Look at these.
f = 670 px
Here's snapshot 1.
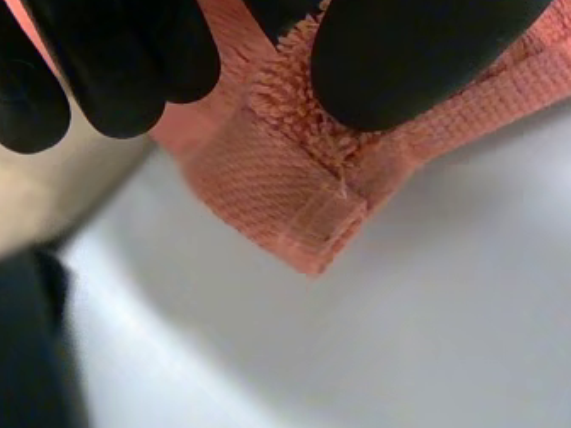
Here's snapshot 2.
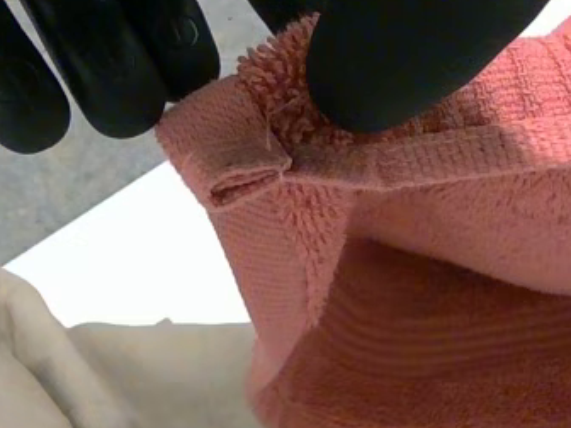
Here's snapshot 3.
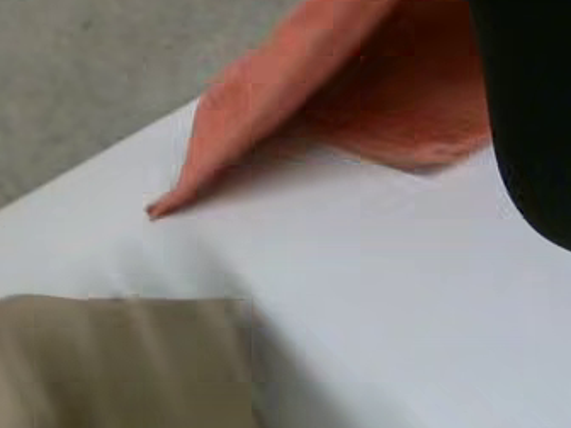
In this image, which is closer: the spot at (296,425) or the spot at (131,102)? the spot at (296,425)
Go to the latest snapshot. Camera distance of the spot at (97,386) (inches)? 9 in
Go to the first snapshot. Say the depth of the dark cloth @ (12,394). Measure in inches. 6 in
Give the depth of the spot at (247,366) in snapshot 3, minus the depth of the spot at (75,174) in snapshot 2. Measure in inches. -15 in
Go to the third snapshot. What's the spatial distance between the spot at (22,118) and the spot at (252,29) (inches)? 8 in
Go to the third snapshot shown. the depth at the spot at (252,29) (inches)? 23 in
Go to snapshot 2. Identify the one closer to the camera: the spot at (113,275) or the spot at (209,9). the spot at (113,275)
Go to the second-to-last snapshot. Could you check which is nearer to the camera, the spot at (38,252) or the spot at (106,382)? the spot at (106,382)
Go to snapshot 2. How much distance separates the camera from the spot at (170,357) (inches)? 14 in
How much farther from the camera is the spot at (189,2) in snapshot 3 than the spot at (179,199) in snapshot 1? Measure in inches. 14 in
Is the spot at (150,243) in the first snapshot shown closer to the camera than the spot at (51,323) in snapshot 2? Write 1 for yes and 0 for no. 1
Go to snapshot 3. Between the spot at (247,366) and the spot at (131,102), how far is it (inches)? 14 in
